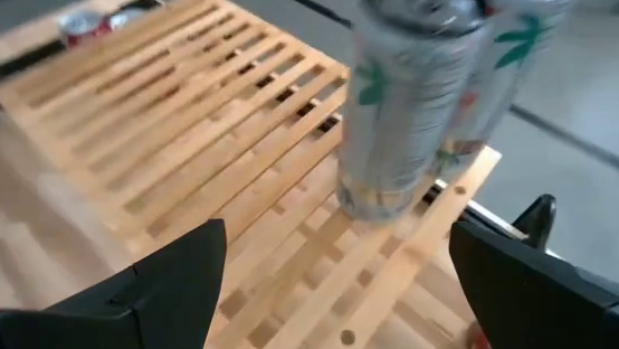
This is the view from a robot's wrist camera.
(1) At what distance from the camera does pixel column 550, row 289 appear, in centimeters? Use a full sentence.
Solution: The camera's distance to pixel column 550, row 289 comes out to 6.8 cm.
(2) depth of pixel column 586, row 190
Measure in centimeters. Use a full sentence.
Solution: As far as I can tell, pixel column 586, row 190 is 146.1 cm from the camera.
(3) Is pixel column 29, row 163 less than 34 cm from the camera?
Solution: no
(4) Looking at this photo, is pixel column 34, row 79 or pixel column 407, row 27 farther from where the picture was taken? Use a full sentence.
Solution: For pixel column 34, row 79 versus pixel column 407, row 27, the deeper object is pixel column 34, row 79.
